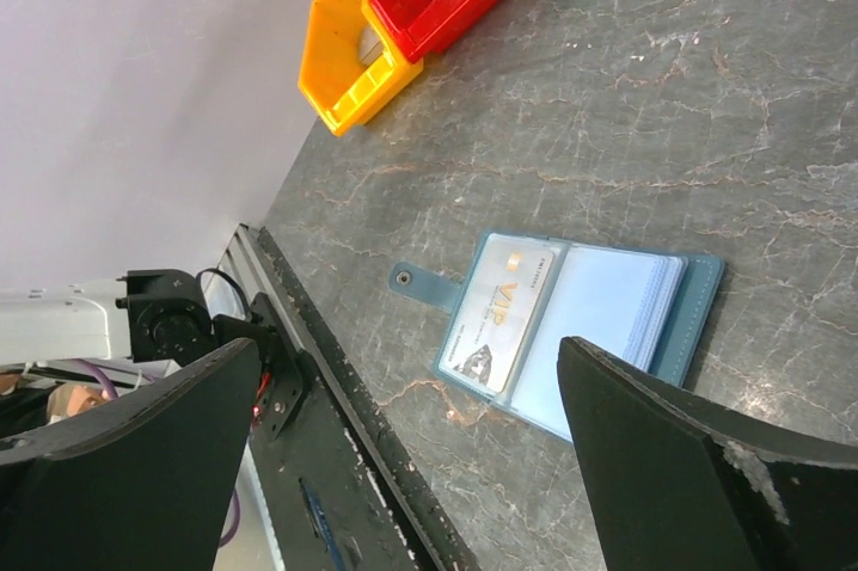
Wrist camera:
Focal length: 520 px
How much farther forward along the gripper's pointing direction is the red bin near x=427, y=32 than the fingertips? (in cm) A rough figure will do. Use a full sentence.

In the pointing direction, the distance still to close between the jaws and the red bin near x=427, y=32 is 37 centimeters.

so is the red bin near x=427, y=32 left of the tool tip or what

nope

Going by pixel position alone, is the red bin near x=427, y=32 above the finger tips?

Yep.

